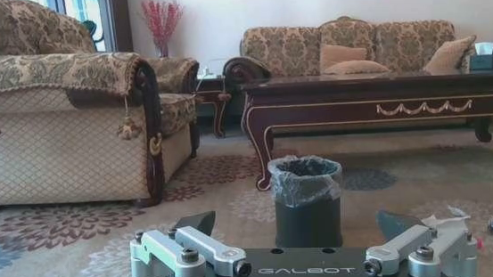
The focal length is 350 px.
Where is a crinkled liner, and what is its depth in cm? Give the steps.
Position in the image: (304, 181)
Edge pixels: (271, 184), (341, 173)
Span in pixels = √((341 − 271)² + (184 − 173)²) = 71 px
True span ≈ 22.5 cm
Distance from the camera = focal length × true span ÷ span in pixels = 350 × 22.5 ÷ 71 = 110.9 cm
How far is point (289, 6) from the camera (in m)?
3.63
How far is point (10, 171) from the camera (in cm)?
149.0
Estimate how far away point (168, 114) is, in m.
1.72
